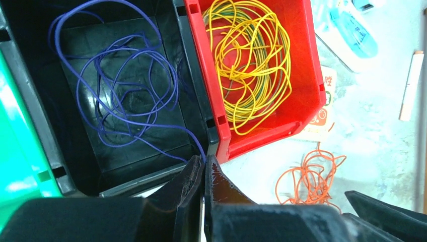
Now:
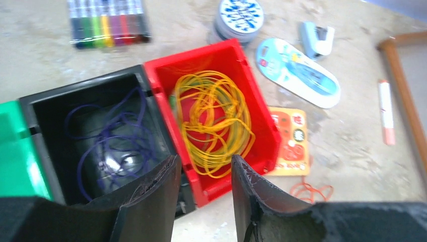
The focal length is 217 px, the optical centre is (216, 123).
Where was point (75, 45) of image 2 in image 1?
out of view
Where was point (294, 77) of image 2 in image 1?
[334, 29]
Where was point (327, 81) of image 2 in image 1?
[369, 40]
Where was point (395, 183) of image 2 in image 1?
[396, 158]
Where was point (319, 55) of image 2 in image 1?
[369, 7]
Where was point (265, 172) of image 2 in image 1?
[288, 134]
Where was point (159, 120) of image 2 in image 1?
[191, 53]
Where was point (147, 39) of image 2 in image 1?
out of view
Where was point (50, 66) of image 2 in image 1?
out of view
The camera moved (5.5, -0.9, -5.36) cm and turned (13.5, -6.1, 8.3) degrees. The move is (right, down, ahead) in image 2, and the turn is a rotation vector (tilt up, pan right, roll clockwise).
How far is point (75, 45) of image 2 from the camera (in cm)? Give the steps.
Same point in image 1: out of view, so can't triangulate
Depth ≈ 29.2 cm
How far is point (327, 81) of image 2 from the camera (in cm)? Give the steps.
Same point in image 1: (369, 40)
Lens distortion: small
Without the rotation = (369, 40) rotated by (-13.5, 6.1, -8.3) degrees = (383, 68)
Disparity in x = 383 - 327 = 56 px
Pixels from centre = 383 - 216 = 167 px
Depth = (focal length · move right - pixels from centre · move ahead) / disparity = (217 · 5.5 - 167 · (-5.36)) / 56 = (1193.5 - (-895.12)) / 56 = 2088.62 / 56 = 37.3 cm
